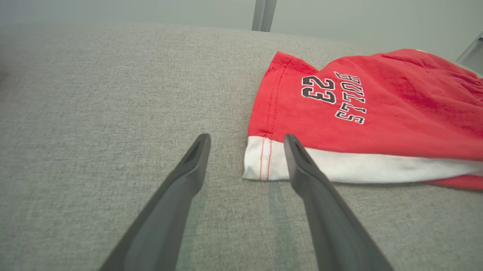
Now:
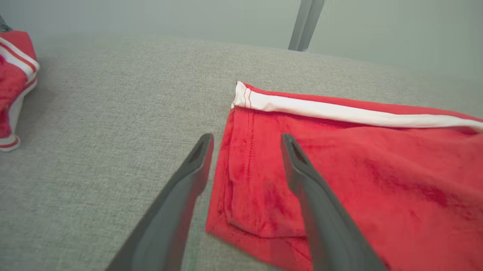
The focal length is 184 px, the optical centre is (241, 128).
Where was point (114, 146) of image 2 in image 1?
[78, 111]
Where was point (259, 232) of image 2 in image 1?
moved
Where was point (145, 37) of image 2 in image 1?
[102, 21]
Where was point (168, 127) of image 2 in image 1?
[133, 91]
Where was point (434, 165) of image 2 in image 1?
[374, 99]
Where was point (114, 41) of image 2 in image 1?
[68, 26]
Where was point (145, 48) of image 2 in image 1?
[102, 30]
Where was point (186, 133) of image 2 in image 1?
[152, 94]
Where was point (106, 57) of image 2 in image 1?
[61, 39]
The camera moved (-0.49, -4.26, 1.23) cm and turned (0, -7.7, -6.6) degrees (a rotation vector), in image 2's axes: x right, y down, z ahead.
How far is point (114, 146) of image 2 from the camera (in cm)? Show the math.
Match in image 1: (78, 111)
Lens distortion: too large to triangulate
Depth ~ 14.6 cm
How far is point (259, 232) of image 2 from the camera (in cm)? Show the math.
Match in image 1: it moved, so can't triangulate
Depth ~ 11.6 cm
